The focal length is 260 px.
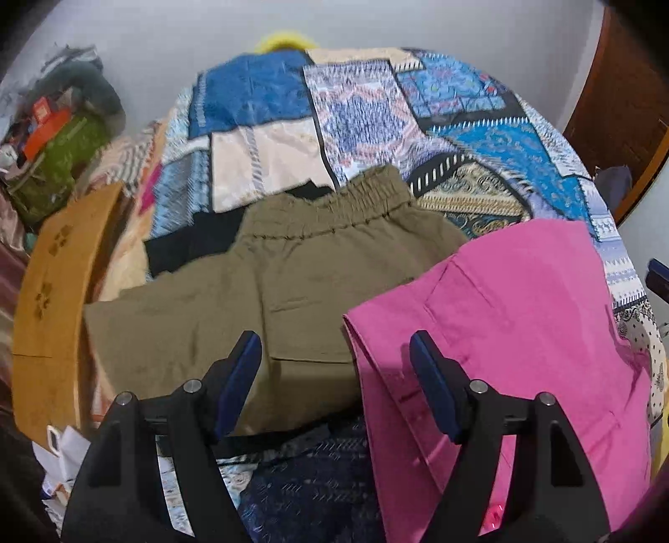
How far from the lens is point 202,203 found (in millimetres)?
276

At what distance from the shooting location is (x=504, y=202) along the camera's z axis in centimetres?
18.5

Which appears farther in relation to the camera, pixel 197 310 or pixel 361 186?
pixel 361 186

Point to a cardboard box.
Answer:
(54, 284)

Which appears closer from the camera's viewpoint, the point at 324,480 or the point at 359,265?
the point at 324,480

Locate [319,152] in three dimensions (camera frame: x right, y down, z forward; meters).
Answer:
(-0.024, -0.171, 0.349)

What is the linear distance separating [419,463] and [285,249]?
0.193m

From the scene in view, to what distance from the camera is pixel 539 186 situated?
18.5cm

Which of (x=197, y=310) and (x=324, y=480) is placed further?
(x=197, y=310)

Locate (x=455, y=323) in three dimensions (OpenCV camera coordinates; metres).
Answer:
(0.070, 0.031, 0.136)

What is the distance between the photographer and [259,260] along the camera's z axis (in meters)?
0.223

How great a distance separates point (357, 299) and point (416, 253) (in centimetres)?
6.2

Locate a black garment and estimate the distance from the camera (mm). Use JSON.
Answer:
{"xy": [188, 246], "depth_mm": 243}

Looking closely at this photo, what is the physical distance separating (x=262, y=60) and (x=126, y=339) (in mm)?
510

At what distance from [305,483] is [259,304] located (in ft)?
0.474

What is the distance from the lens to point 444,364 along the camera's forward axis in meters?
0.086

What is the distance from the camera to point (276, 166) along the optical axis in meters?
0.334

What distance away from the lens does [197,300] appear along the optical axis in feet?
0.679

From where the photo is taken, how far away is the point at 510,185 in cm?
18.4
